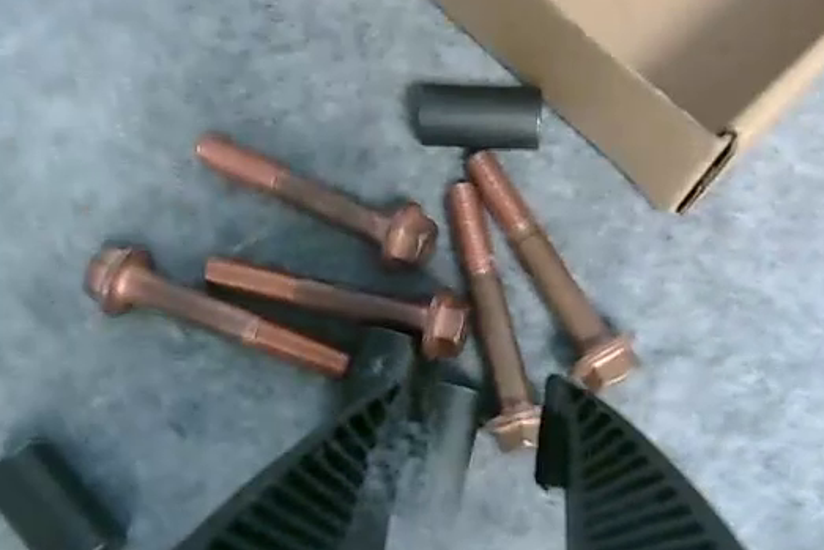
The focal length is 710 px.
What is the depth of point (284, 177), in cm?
19.8
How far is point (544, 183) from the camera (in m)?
0.206
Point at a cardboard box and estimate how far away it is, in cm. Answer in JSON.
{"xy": [671, 11], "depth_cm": 21.5}
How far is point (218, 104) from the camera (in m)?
0.212
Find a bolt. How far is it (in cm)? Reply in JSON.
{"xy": [405, 232], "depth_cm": 18.6}
